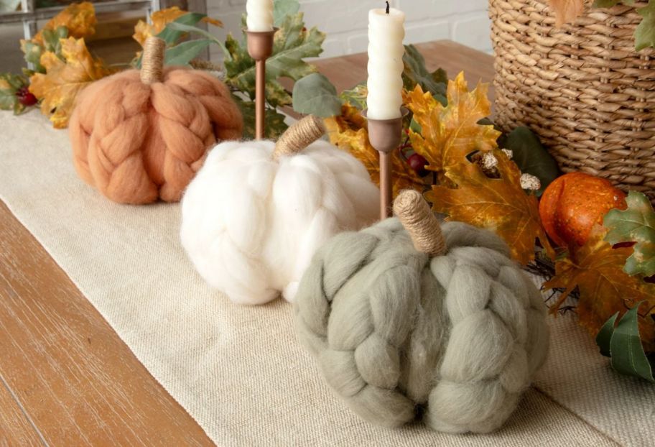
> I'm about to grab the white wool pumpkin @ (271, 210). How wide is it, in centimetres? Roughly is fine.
Roughly 16 cm.
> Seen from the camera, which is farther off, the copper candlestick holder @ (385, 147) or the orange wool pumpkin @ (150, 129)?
The orange wool pumpkin.
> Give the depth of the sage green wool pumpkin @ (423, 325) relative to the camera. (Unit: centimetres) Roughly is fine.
Roughly 85 cm.
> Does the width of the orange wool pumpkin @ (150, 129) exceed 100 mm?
Yes.
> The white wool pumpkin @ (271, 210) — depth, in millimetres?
Roughly 1009 mm.
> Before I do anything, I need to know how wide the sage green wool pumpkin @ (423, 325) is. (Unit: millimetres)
Roughly 178 mm.
